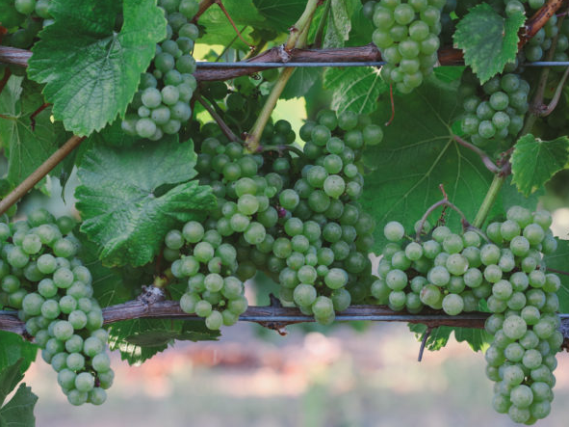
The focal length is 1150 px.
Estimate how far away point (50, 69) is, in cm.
67.5
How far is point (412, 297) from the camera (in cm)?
70.7
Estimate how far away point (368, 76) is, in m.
0.848
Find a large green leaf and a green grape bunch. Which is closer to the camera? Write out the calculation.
Large green leaf: at (421, 160), depth ≈ 81.5 cm
Green grape bunch: at (279, 221), depth ≈ 71.6 cm
Depths: 71.6 < 81.5
Answer: green grape bunch
